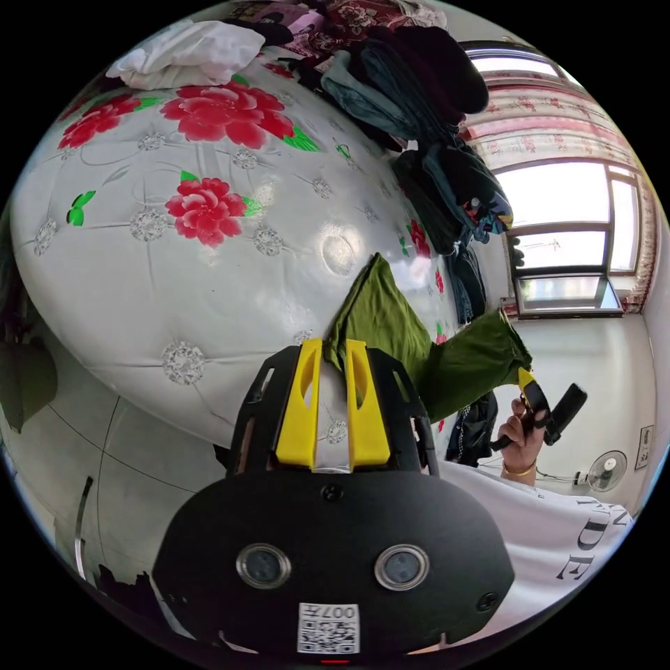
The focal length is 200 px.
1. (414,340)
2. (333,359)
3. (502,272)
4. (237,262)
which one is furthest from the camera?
(502,272)

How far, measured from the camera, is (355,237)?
30.1 centimetres

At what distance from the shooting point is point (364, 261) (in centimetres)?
31.6

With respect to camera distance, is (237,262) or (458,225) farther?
(458,225)

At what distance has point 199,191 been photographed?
13.4cm

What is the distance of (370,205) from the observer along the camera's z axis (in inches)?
13.43

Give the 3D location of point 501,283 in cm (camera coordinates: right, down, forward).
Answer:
(189.4, -66.7, 175.3)

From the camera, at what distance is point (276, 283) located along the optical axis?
202 mm

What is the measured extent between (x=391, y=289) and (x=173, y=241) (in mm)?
334

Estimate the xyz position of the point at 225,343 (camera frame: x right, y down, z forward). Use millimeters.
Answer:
(-101, 1, 161)

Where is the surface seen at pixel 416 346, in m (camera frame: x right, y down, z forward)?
(0.176, 0.011, 0.422)

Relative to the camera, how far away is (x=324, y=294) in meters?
0.250

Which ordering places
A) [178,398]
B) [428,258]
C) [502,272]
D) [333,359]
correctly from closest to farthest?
[178,398], [333,359], [428,258], [502,272]

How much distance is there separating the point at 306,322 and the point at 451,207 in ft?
1.967

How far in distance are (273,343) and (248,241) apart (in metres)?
0.112

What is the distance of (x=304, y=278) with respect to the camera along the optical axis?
0.229m

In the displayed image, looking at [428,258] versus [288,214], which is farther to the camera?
[428,258]

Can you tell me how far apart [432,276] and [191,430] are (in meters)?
0.679

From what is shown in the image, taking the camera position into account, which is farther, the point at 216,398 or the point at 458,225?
the point at 458,225

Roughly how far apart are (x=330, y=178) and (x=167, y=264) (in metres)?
0.283

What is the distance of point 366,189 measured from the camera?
1.095 feet

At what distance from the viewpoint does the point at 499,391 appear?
174.7 centimetres

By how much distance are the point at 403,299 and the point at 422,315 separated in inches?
5.14
